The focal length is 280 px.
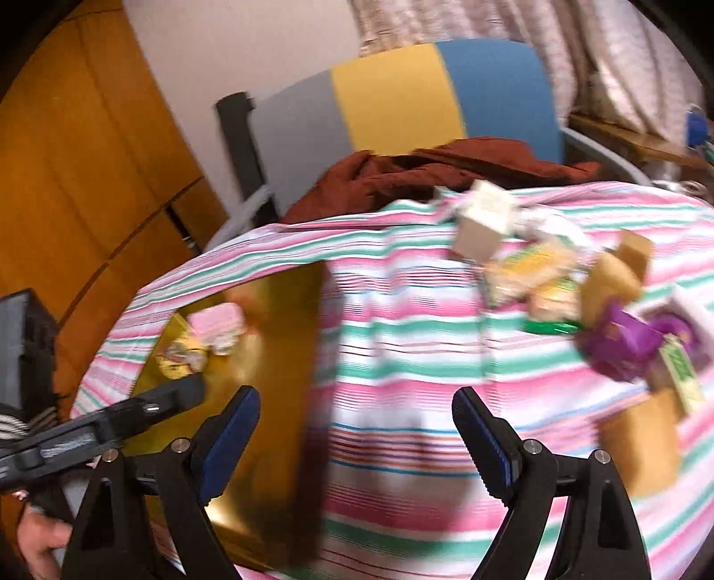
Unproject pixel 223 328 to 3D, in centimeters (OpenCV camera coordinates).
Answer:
(-15.9, 2.0, 30.3)

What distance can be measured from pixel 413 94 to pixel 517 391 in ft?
2.950

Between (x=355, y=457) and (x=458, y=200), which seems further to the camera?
(x=458, y=200)

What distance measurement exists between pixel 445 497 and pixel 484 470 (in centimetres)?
9.2

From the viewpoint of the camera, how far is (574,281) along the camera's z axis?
19.4cm

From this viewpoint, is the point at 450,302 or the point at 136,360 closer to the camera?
the point at 450,302

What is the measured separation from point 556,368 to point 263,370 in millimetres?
275

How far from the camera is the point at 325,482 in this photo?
0.172 meters

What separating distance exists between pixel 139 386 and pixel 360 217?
1.335ft

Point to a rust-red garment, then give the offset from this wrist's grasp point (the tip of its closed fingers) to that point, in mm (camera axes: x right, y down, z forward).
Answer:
(424, 174), offset (131, -300, 340)

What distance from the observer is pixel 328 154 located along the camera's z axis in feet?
2.761

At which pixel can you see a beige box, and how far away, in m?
(484, 223), 0.232 m

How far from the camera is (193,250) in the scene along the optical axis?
3.693 feet

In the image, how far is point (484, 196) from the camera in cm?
25.8

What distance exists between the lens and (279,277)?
0.985 feet

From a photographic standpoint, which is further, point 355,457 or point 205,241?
point 205,241

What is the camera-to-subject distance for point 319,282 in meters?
0.297

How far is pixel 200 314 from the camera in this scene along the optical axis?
0.292m

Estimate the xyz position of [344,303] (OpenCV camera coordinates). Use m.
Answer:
(-0.012, -0.009, 0.298)

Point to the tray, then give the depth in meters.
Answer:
(268, 339), 0.304 meters

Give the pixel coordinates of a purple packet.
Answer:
(625,339)
